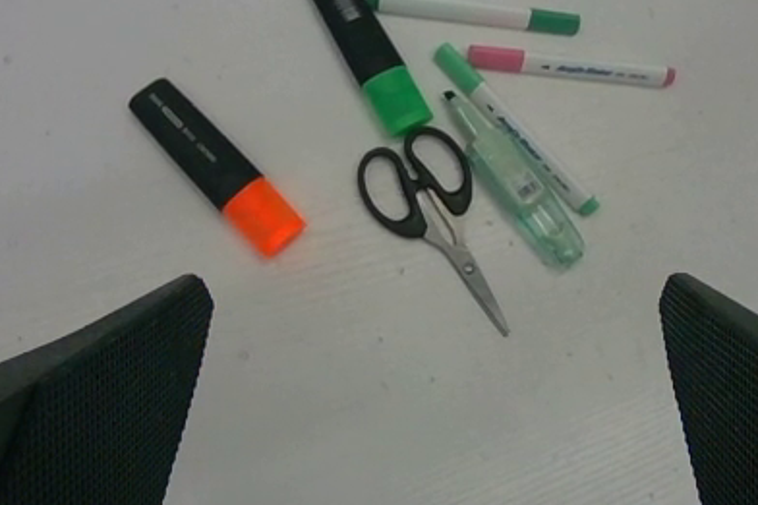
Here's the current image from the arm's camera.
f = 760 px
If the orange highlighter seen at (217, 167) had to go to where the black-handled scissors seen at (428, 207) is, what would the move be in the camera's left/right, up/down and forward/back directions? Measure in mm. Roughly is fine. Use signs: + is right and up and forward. (100, -20, 30)
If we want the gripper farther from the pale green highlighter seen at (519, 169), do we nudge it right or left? left
